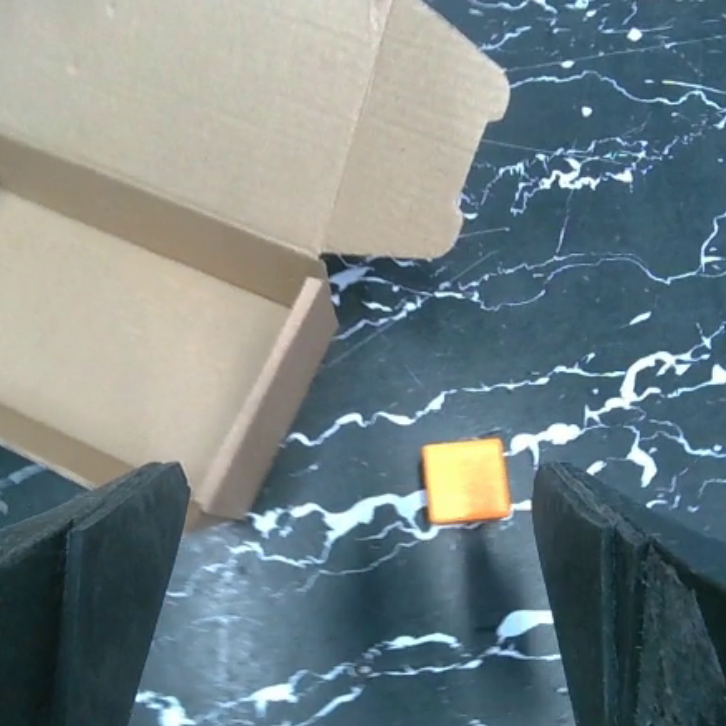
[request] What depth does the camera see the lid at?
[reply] The depth is 8.8 inches.
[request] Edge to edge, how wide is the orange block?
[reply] About 1.1 inches.
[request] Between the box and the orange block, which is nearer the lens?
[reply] That's the orange block.
